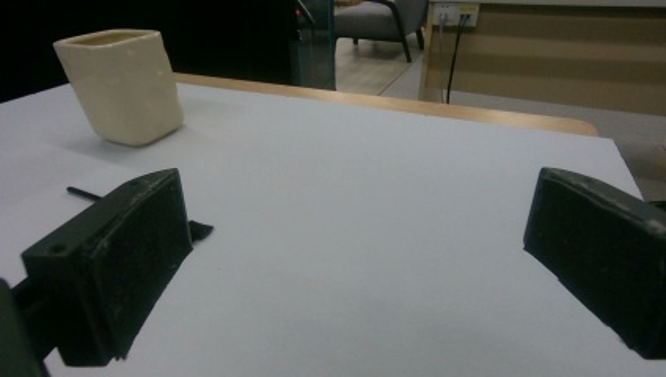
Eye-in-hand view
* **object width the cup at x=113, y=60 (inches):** 3.9
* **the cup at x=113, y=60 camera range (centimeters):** 32.5
